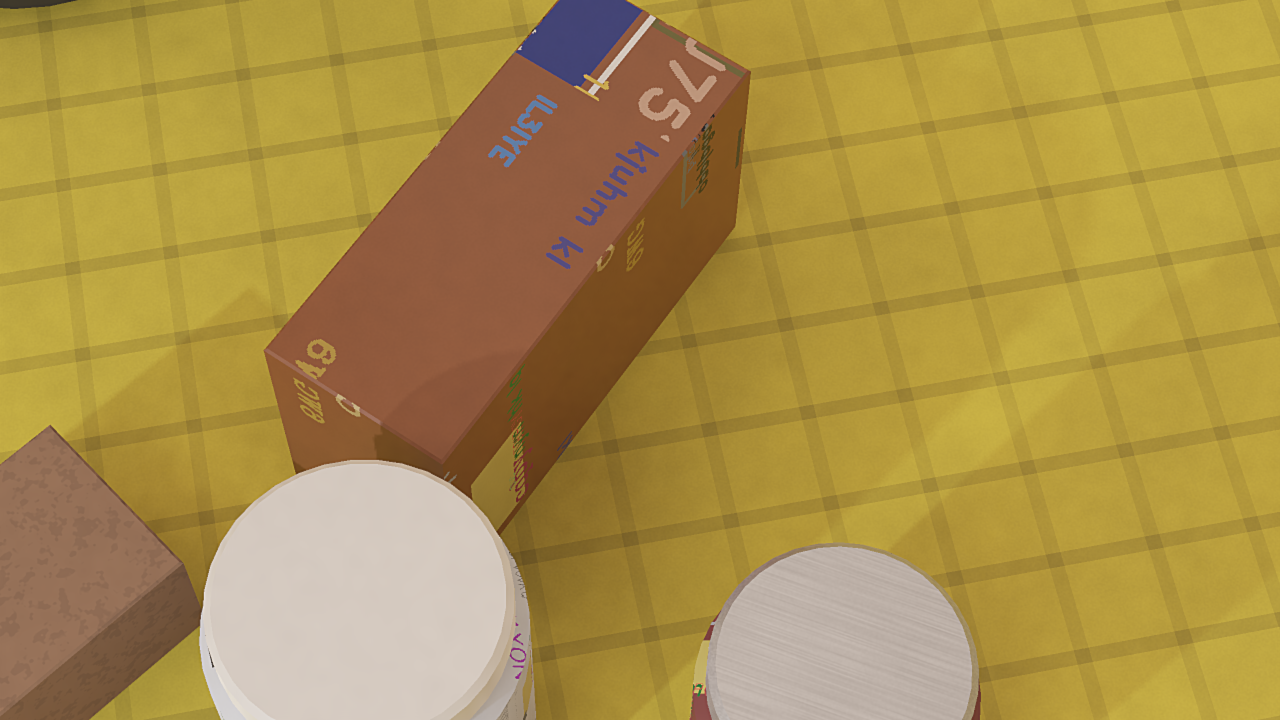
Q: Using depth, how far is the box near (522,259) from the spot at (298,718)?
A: Around 6.0 in
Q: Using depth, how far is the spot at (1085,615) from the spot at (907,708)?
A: Around 5.7 in
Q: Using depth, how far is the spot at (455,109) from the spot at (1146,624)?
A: Around 10.9 in
